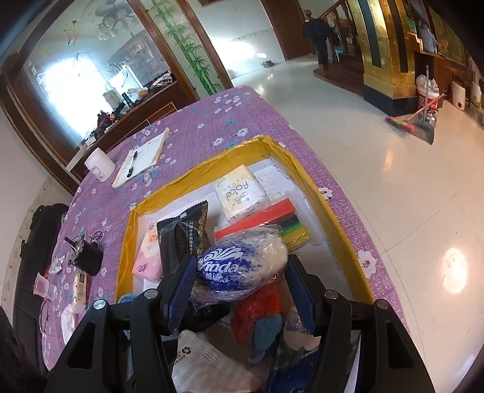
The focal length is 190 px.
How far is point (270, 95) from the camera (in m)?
2.23
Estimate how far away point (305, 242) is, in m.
0.16
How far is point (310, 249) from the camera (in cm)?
15.2
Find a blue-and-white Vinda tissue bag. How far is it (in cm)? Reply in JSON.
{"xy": [242, 264], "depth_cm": 10.7}
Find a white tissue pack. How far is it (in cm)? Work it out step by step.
Pixel: (239, 192)
Opposite edges: (219, 203), (259, 183)
Size in pixels = sqrt((259 - 219)^2 + (203 - 183)^2) = 45 px
True size ≈ 4.8 cm
Distance from the camera = focal length * true size / size in pixels = 190 * 4.8 / 45 = 20.3 cm
